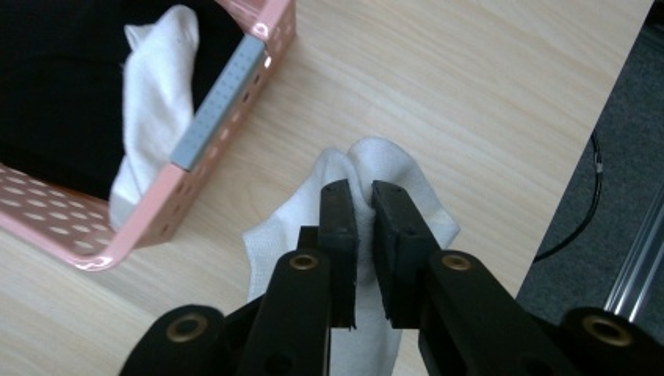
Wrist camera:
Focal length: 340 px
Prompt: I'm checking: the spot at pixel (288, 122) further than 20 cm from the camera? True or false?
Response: True

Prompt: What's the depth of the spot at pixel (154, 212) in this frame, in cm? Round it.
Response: 17 cm

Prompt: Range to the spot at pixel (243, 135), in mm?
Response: 255 mm

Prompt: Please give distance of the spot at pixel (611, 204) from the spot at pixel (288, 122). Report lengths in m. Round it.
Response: 1.11 m

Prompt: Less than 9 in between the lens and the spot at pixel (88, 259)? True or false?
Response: True

